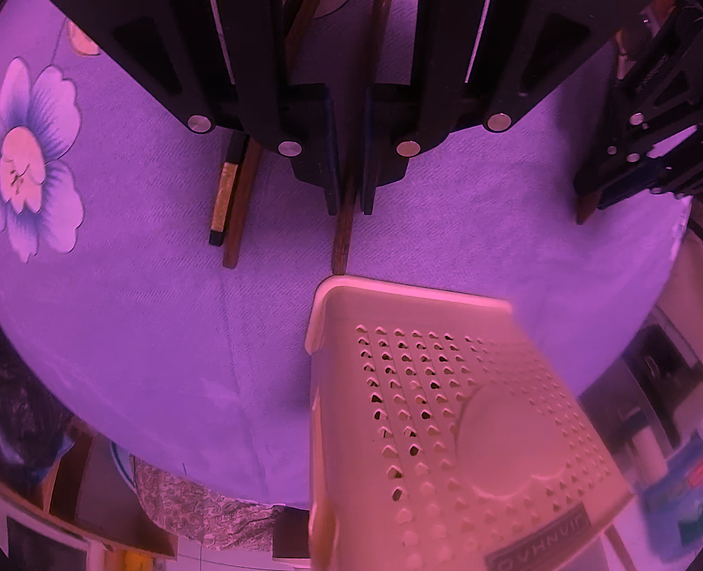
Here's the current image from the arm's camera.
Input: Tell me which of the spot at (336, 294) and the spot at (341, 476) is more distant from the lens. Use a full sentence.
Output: Comparing the spot at (341, 476) and the spot at (336, 294), the more distant object is the spot at (336, 294).
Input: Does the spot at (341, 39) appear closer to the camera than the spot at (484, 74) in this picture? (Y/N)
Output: N
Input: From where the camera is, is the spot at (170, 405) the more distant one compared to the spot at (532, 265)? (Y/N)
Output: Y
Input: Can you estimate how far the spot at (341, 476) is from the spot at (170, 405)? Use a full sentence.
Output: The real-world distance between the spot at (170, 405) and the spot at (341, 476) is approximately 0.211 metres.
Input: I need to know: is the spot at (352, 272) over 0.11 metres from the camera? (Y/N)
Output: Y
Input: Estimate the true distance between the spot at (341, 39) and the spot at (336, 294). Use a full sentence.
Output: The 3D distance between the spot at (341, 39) and the spot at (336, 294) comes to 0.119 metres.
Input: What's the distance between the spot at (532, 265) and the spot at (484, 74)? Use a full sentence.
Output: The real-world distance between the spot at (532, 265) and the spot at (484, 74) is approximately 0.145 metres.
